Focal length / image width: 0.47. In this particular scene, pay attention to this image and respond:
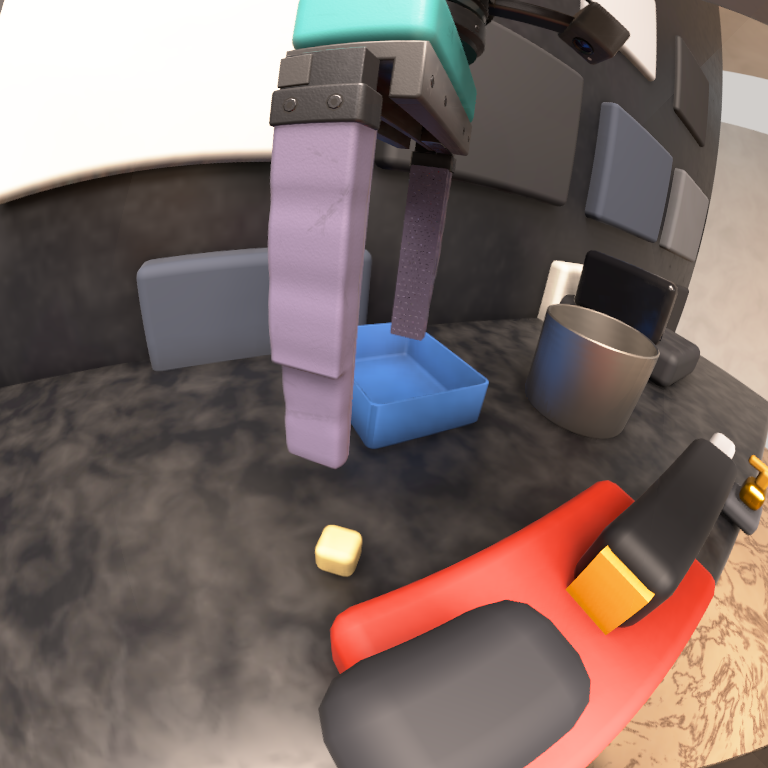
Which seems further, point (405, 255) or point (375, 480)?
point (375, 480)

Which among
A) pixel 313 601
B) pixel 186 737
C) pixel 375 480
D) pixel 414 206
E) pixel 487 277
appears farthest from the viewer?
pixel 487 277

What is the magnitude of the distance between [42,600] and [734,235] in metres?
5.243

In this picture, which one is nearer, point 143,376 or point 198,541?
point 198,541

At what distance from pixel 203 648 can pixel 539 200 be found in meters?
0.709

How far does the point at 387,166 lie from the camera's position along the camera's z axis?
1.294 ft

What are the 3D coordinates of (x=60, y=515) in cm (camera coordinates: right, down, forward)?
(-25.9, 10.5, 18.9)

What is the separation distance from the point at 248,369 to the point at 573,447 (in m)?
0.383

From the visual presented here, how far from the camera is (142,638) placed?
139mm

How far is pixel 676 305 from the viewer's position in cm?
103.5

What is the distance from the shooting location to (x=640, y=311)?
1.633 feet

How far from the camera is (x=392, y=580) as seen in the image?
207 millimetres

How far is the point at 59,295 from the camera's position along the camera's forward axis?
0.990ft

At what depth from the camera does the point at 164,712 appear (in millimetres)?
105

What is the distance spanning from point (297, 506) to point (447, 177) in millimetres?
250

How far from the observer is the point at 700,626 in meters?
0.816

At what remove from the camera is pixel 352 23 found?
0.218 ft

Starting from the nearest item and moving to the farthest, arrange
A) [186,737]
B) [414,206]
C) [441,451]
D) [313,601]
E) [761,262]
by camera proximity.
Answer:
[186,737] < [313,601] < [414,206] < [441,451] < [761,262]

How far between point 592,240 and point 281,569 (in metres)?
0.852

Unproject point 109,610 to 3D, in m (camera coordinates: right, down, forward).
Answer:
(-0.173, 0.143, 0.145)

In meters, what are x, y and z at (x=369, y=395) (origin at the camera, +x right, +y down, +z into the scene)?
(-0.016, 0.012, 0.385)

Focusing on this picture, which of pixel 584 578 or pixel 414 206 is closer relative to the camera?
pixel 584 578

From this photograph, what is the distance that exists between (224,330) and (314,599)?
32.7cm
